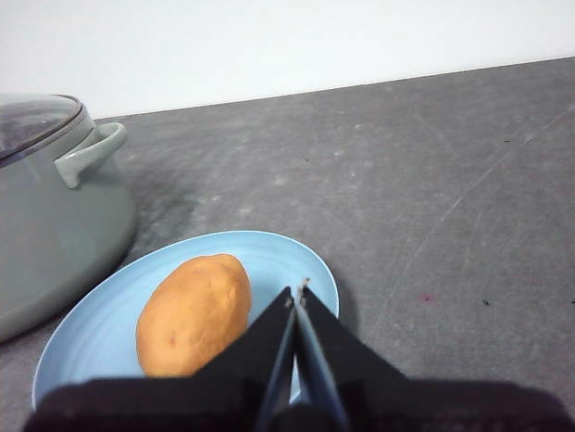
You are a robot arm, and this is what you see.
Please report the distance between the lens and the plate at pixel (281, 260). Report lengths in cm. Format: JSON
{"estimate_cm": 33.8}
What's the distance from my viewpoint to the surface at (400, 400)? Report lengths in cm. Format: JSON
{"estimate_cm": 5.4}
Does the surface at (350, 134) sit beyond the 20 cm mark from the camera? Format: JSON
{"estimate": true}
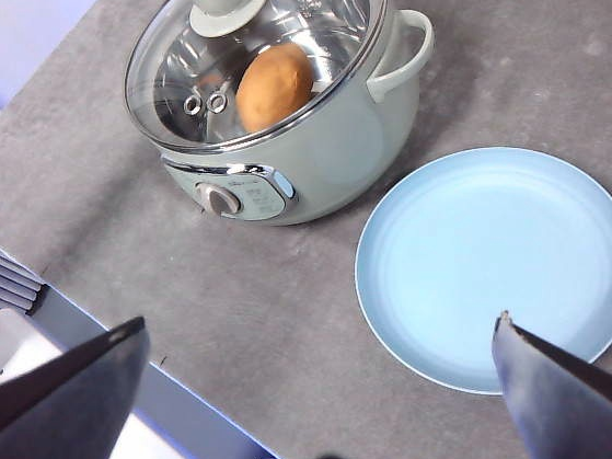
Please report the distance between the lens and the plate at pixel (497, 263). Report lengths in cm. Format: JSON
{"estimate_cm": 38.1}
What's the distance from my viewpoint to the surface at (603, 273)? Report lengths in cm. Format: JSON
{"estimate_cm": 34.8}
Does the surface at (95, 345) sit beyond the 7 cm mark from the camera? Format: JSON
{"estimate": true}
